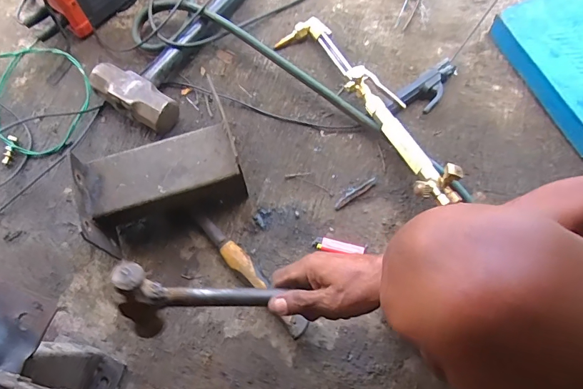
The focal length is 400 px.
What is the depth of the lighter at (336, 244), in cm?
64.2
